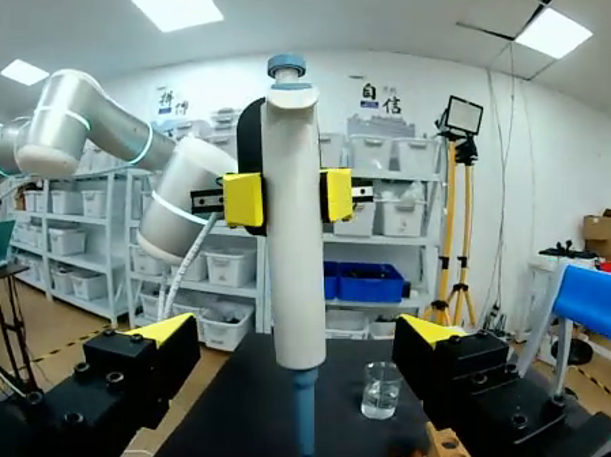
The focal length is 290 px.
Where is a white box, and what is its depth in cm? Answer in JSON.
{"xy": [233, 267], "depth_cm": 191.7}
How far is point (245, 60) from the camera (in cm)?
246.8
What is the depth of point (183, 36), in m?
2.08
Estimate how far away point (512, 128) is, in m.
2.15
